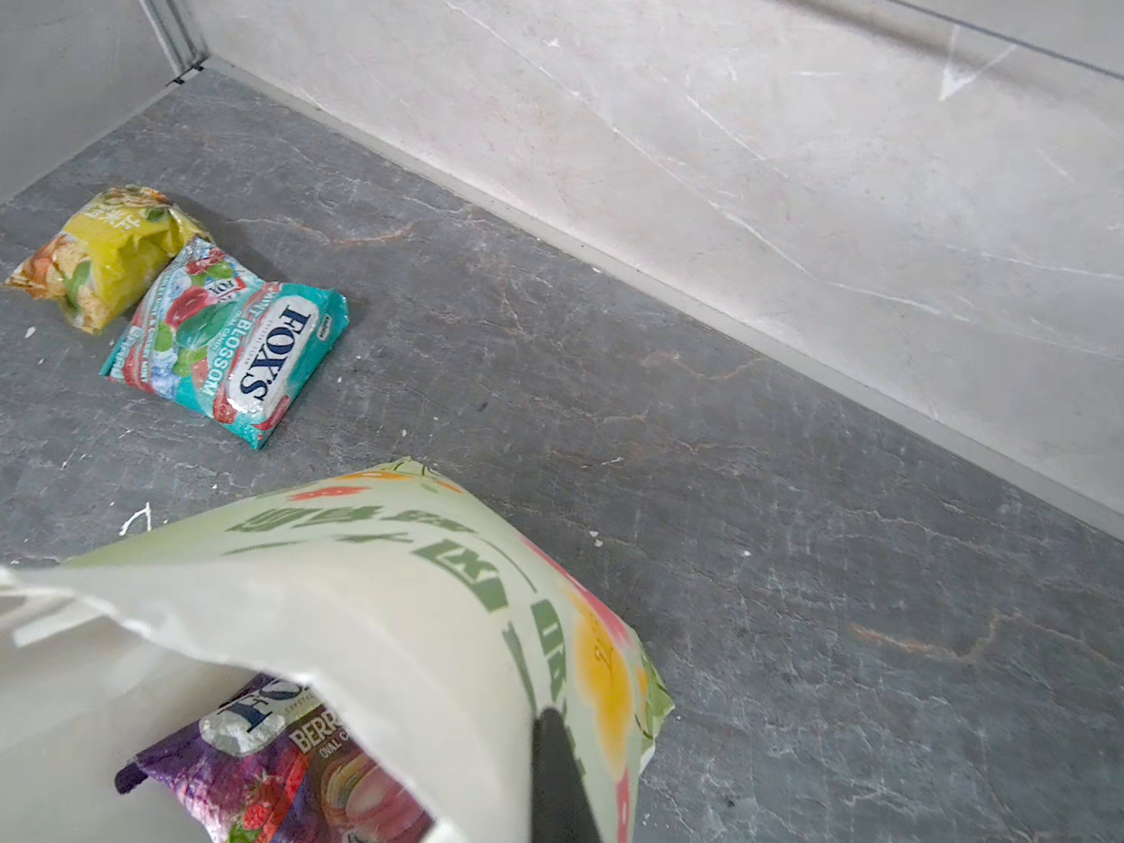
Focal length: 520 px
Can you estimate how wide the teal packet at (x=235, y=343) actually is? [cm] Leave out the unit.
14.0
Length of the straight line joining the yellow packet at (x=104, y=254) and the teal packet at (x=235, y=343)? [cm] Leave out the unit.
12.5
